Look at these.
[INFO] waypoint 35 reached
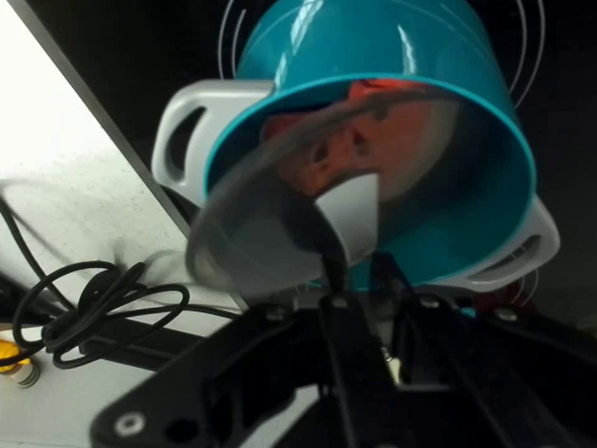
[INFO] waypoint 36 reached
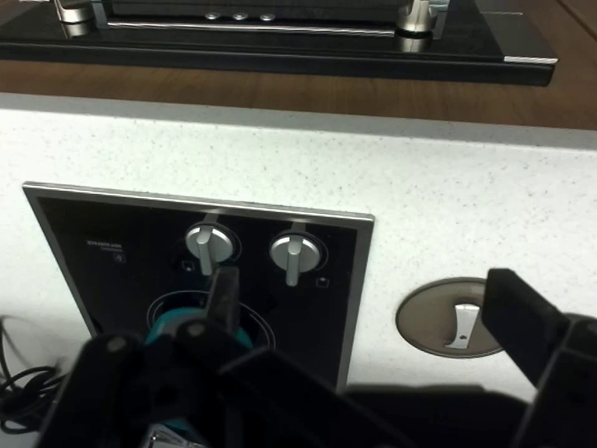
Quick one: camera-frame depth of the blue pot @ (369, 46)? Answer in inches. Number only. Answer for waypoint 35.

5.0

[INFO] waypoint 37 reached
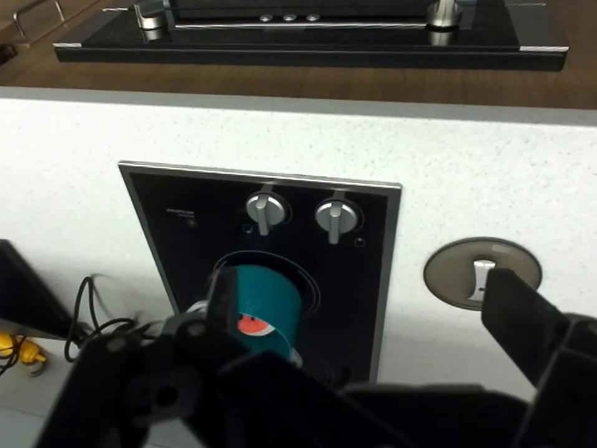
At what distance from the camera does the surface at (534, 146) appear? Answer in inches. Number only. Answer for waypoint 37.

15.0

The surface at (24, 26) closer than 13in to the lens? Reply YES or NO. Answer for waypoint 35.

YES

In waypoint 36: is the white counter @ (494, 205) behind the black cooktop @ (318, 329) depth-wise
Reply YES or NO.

NO

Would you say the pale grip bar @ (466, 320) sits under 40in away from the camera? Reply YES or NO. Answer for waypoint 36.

YES

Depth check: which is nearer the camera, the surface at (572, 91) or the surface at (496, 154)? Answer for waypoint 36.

surface at (496, 154)

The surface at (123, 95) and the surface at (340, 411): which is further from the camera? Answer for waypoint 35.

surface at (123, 95)

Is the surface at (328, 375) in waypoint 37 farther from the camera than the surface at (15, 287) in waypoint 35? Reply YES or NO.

YES

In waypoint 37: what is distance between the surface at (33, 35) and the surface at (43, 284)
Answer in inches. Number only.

14.8

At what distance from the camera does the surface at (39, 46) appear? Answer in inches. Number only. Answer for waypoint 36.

16.9

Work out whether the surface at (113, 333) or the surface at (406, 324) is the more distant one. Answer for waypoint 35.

surface at (113, 333)

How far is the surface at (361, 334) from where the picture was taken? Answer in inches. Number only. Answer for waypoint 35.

4.2

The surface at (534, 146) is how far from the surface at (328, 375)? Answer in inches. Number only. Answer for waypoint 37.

18.8

